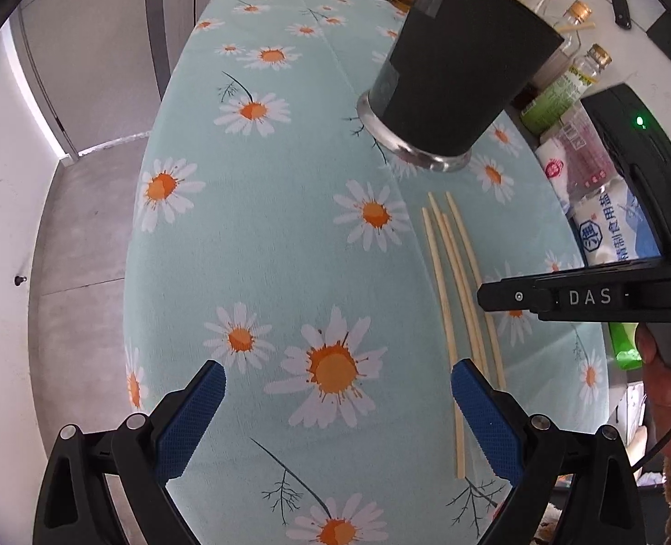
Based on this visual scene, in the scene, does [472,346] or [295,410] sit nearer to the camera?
[295,410]

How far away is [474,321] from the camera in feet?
0.588

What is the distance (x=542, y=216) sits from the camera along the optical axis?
0.821ft

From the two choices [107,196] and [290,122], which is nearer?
[290,122]

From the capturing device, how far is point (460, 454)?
5.74 inches

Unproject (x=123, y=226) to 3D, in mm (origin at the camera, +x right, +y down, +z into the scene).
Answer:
(-938, -212, 985)

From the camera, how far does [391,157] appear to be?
215 millimetres

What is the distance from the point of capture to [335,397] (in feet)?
0.474

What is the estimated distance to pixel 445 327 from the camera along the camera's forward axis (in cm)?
17.4

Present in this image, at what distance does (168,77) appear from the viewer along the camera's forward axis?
86.9 centimetres

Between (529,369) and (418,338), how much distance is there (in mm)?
113

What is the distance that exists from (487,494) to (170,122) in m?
0.381

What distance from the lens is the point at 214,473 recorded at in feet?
0.374

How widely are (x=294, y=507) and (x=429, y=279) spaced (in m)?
0.167

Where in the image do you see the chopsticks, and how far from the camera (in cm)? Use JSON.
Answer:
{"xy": [457, 284], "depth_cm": 18.7}

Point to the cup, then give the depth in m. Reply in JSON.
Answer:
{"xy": [454, 73], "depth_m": 0.142}

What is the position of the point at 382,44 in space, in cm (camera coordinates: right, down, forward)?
(6.4, -32.4, 30.2)

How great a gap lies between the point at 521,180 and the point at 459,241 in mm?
154

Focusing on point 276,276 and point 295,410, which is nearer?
point 295,410
